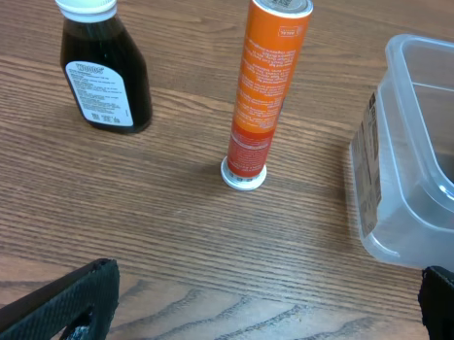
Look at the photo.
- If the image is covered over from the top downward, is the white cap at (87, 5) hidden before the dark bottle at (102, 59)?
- Yes
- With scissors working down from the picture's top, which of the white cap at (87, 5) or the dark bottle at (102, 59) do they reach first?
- The white cap
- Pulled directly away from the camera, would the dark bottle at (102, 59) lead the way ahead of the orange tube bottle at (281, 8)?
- Yes
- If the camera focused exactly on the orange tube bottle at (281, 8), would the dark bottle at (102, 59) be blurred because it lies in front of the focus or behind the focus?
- Behind the focus
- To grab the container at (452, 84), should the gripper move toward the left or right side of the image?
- Right
